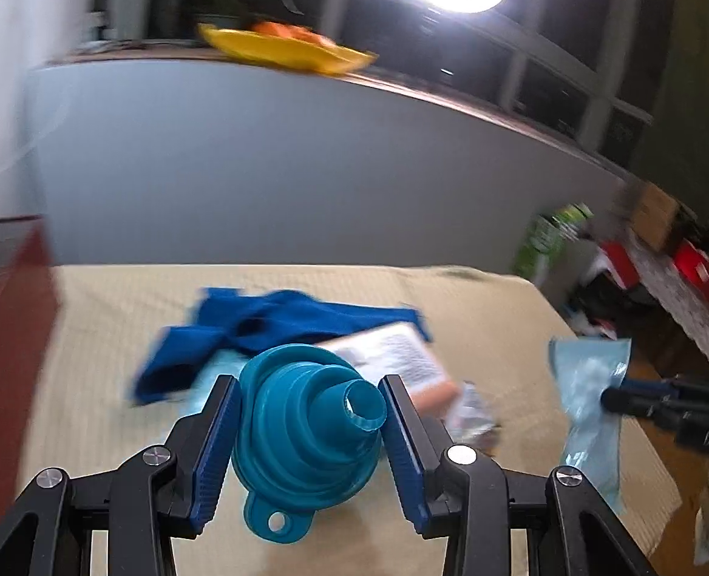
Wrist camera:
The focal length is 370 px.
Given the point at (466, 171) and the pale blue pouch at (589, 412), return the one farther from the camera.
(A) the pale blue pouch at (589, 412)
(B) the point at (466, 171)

(B)

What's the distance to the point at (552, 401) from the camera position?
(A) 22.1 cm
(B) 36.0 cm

(B)

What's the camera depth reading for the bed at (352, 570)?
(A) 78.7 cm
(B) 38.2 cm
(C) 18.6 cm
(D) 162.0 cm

(C)

